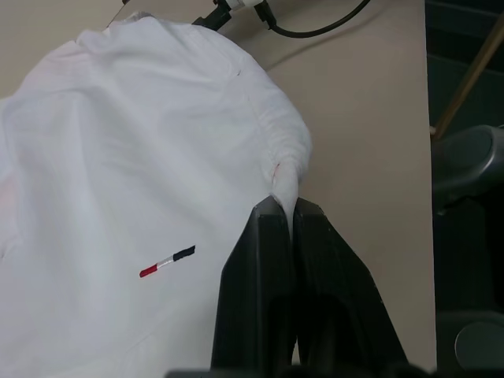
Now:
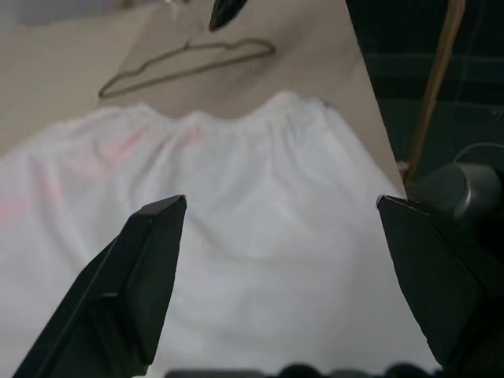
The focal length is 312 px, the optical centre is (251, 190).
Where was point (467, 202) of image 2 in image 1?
[486, 165]
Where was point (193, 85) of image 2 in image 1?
out of view
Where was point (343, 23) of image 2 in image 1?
out of view
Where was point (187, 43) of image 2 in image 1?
out of view
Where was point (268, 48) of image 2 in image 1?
out of view
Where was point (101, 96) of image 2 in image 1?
out of view
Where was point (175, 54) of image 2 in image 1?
out of view
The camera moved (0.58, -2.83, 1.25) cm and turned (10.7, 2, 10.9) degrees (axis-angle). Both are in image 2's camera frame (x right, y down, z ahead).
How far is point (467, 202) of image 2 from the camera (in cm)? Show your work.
Match in image 1: (486, 165)
Lens distortion: too large to triangulate
Estimated depth ≈ 39.5 cm
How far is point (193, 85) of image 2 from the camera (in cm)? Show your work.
Match in image 1: out of view, so can't triangulate
Estimated depth ≈ 42.6 cm
